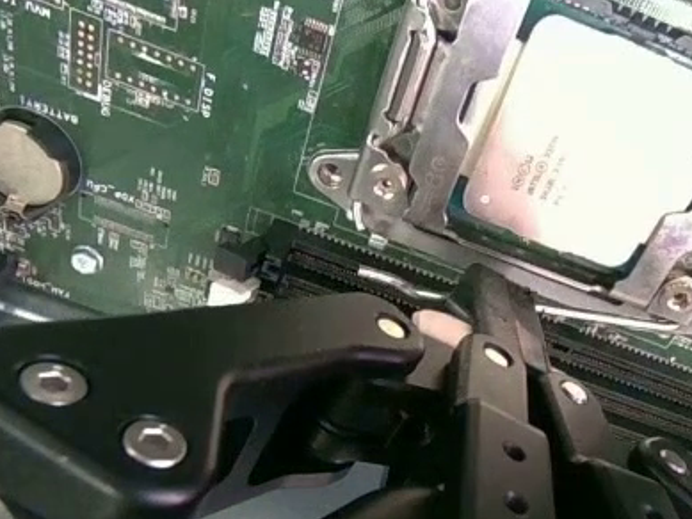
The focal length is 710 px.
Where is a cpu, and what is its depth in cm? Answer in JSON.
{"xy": [603, 144], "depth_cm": 13.7}
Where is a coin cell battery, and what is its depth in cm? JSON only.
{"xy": [18, 164], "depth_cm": 15.6}
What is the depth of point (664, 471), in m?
0.112
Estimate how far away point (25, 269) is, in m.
0.182
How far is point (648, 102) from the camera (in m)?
0.131
